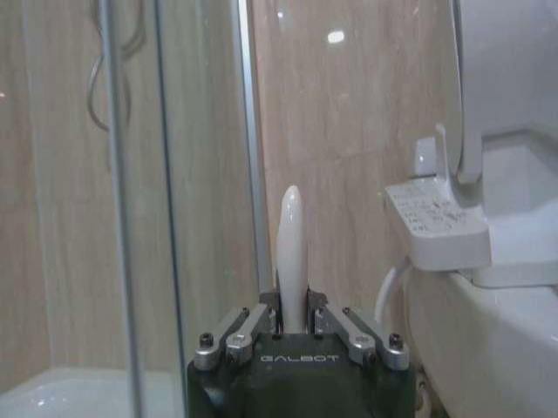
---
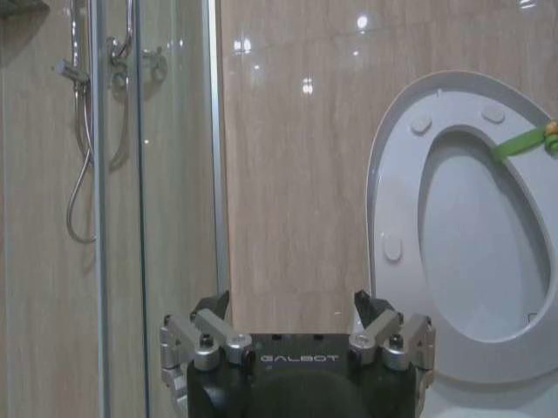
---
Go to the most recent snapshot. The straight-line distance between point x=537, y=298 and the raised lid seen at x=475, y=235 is 12.2 centimetres.
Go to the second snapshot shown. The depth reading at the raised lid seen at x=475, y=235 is 55.4 centimetres.
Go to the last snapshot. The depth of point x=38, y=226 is 102.9 centimetres.
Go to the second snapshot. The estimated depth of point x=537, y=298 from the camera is 49.5 centimetres.
